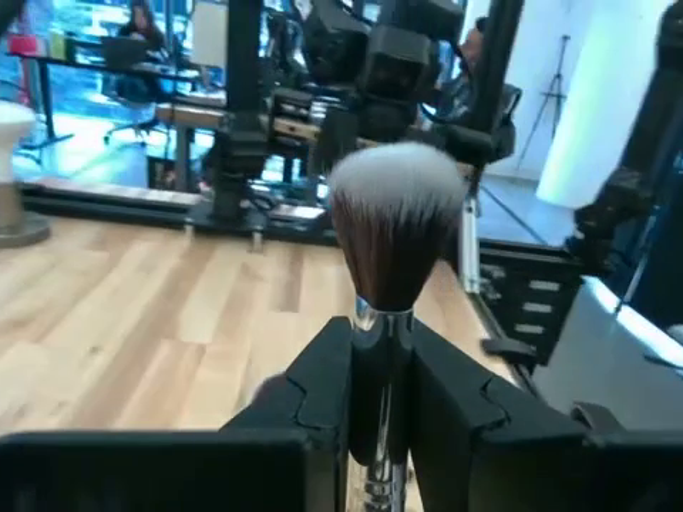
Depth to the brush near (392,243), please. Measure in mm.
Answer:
78 mm
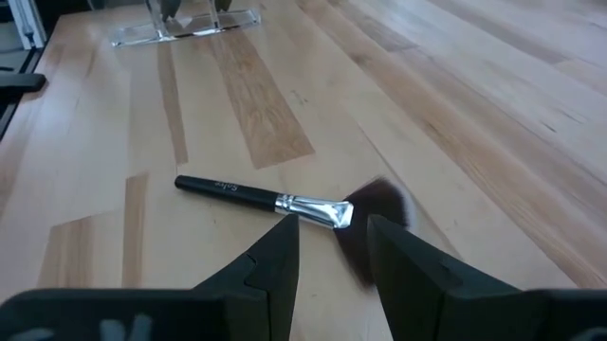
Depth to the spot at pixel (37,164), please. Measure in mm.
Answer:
225 mm
